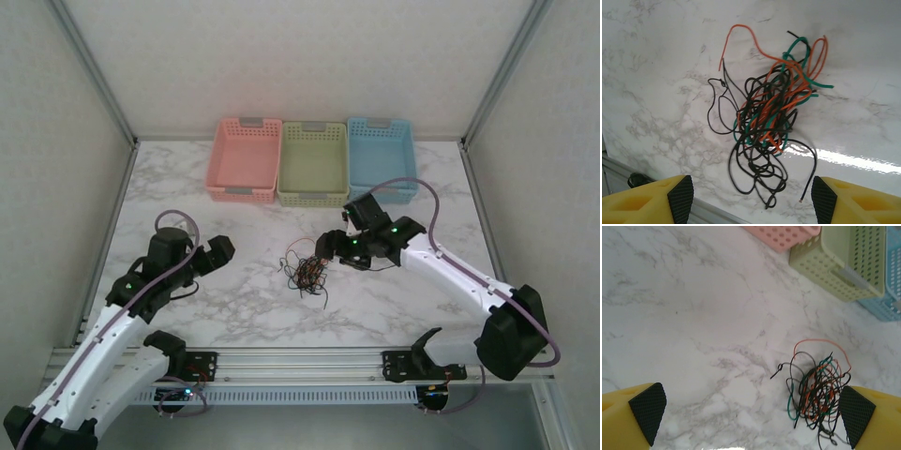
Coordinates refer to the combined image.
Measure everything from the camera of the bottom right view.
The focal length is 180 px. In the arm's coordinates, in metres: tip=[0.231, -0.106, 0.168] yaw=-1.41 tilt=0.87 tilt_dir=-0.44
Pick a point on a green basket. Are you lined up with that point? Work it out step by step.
Green basket: pixel (821, 266)
Going straight down, the gripper lands at: (682, 378)
Error right in the picture ≈ 0.215 m
Error up in the picture ≈ 0.198 m
Picture right, in the arm's axes = (cos(yaw), sin(yaw)) = (cos(-1.41), sin(-1.41)) = (0.160, -0.987)
Picture up, in the arm's axes = (-sin(yaw), cos(yaw)) = (0.987, 0.160)
Move = error right × picture right + error up × picture up = 0.215 × (0.160, -0.987) + 0.198 × (0.987, 0.160) = (0.230, -0.181) m
New position = tip + move = (0.231, -0.106) + (0.230, -0.181) = (0.461, -0.287) m
Length of the move = √(0.230² + (-0.181)²) = 0.293 m
Lined up (within 0.02 m)? 0.293 ≥ 0.02, so no
